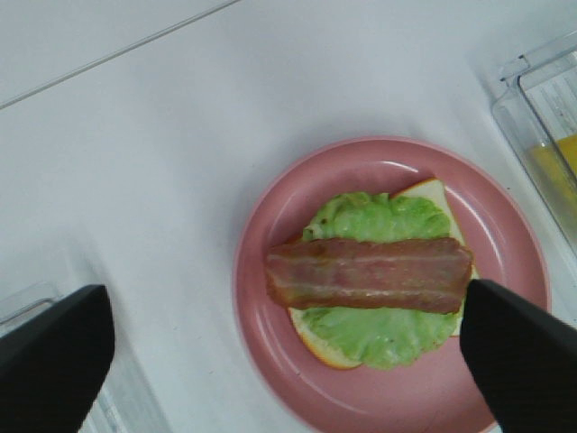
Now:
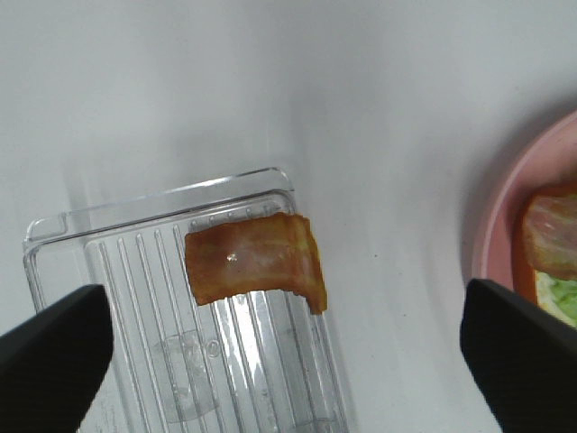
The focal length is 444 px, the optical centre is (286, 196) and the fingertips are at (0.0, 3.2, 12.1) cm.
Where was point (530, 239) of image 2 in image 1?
[272, 283]
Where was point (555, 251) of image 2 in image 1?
[293, 287]
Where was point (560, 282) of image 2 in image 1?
[307, 311]
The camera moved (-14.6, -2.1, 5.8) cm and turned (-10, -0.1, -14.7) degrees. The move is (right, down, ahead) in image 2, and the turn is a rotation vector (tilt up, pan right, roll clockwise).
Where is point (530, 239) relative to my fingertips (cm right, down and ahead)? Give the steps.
Match in image 1: (272, 283)
Lens distortion: small
With the camera's turn undone = (272, 283) rotated by (10, 0.1, 14.7) degrees = (262, 199)
Parallax in x = 262 - 530 = -268 px
Pixels from centre = 262 - 286 = -24 px
Depth = (focal length * move right - pixels from centre * move ahead) / parallax = (444 * (-14.6) - (-24) * 5.8) / (-268) = (-6482.4 - (-139.2)) / (-268) = -6343.2 / (-268) = 23.7 cm
Right of the camera = (x - centre x) * depth / focal length = (530 - 286) * 23.7 / 444 = 13.0 cm
Down from the camera = (y - centre y) * depth / focal length = (239 - 196) * 23.7 / 444 = 2.3 cm
From the fingertips = (right, down, depth) - fingertips = (13.0, 2.3, 23.7) - (0.0, 3.2, 12.1) = (13.0, -0.9, 11.6) cm
If I closed now, would that point be between the fingertips? no
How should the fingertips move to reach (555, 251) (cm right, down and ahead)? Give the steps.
Match in image 1: (293, 287)
Lens distortion: small
With the camera's turn undone = (293, 287) rotated by (10, 0.1, 14.7) degrees = (281, 208)
Parallax in x = 281 - 555 = -274 px
Pixels from centre = 281 - 286 = -5 px
Depth = (focal length * move right - pixels from centre * move ahead) / parallax = (444 * (-14.6) - (-5) * 5.8) / (-274) = (-6482.4 - (-29)) / (-274) = -6453.4 / (-274) = 23.6 cm
Right of the camera ~ 14.2 cm
Down from the camera ~ 2.8 cm
From the fingertips = (right, down, depth) - fingertips = (14.2, 2.8, 23.6) - (0.0, 3.2, 12.1) = (14.2, -0.4, 11.5) cm
If I closed now, would that point be between the fingertips? no
